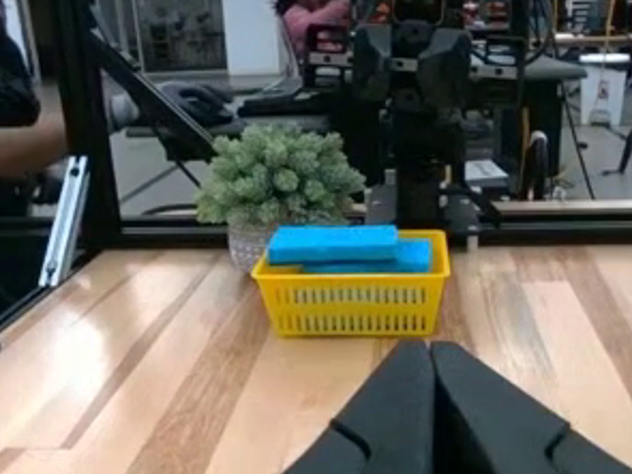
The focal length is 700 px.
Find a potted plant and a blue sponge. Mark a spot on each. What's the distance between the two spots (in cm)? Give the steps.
Potted plant: pixel (286, 181), depth ≈ 62.6 cm
Blue sponge: pixel (305, 243), depth ≈ 55.4 cm
Difference in the image plane ≈ 6.1 cm
Depth difference = 62.6 - 55.4 = 7.2 cm
Straight-line distance = √(difference in the image plane² + depth difference²) = √(6.1² + 7.2²) = 9.4 cm
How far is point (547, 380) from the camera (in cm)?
48.4
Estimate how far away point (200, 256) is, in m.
0.75
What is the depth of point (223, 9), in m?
4.76
